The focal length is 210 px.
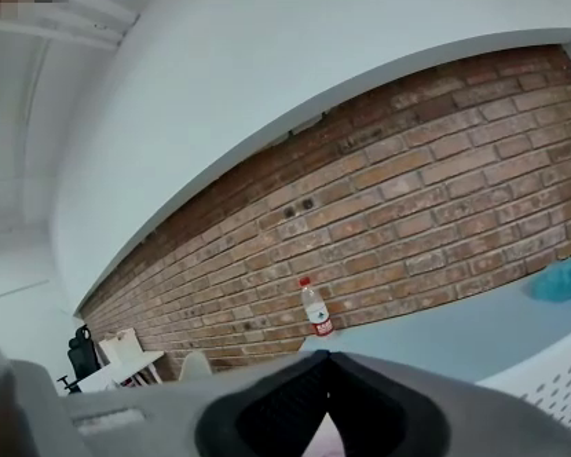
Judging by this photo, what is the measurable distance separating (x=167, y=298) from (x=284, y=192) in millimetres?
955

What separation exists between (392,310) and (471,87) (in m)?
0.728

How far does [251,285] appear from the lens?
31.84 inches

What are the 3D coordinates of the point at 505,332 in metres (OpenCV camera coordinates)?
(0.458, 0.216, 0.256)

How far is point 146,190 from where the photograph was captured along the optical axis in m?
0.855

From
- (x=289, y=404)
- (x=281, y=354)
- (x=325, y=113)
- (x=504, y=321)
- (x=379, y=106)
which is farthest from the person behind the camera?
(x=281, y=354)

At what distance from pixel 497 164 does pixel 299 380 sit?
698 millimetres

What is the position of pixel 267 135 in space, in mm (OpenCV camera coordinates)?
(-58, -277, 609)

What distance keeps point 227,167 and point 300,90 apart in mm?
349

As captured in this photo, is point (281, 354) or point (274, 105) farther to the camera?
point (281, 354)

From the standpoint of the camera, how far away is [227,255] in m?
0.846

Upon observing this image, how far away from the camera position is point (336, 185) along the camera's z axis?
0.614 metres

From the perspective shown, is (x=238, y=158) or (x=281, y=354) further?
(x=281, y=354)

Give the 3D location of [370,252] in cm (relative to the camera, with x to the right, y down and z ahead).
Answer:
(25.5, 7.1, 58.4)

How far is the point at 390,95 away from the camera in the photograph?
1.675 feet

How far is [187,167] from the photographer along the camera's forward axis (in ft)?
2.332

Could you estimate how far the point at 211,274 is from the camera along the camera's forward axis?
90.8 centimetres

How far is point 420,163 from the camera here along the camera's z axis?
495 mm

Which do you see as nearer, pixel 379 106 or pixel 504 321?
pixel 504 321

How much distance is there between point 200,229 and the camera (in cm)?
90.5

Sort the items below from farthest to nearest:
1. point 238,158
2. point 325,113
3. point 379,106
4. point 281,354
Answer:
point 281,354 > point 238,158 > point 325,113 > point 379,106

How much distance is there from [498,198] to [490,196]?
0.028 metres

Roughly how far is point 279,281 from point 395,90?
731mm
